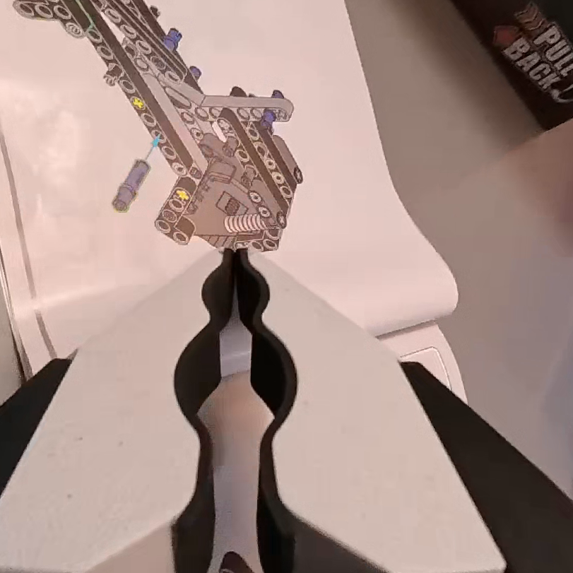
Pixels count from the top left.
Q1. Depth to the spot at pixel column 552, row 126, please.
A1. 0.252 metres

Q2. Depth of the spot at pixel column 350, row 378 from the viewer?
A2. 0.092 metres

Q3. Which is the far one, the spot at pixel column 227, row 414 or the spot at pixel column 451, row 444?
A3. The spot at pixel column 227, row 414

